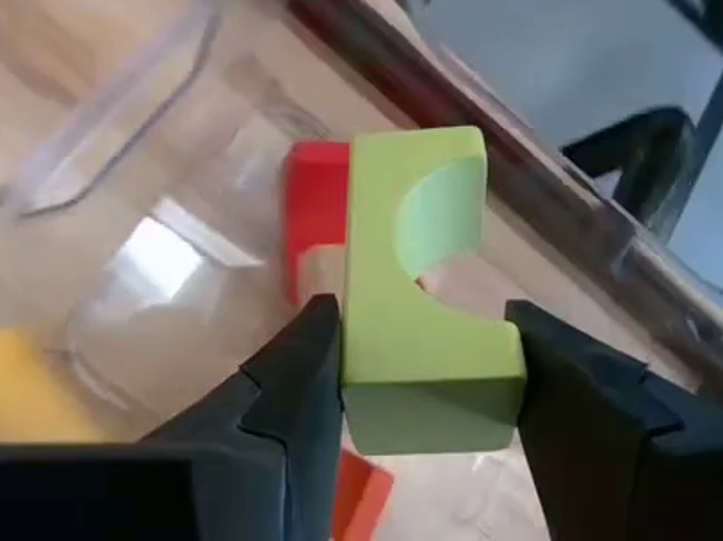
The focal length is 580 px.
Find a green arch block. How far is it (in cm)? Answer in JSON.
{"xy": [431, 383], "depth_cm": 8.7}
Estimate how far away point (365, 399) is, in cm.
9.0
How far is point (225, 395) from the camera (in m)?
0.068
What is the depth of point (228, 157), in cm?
25.2
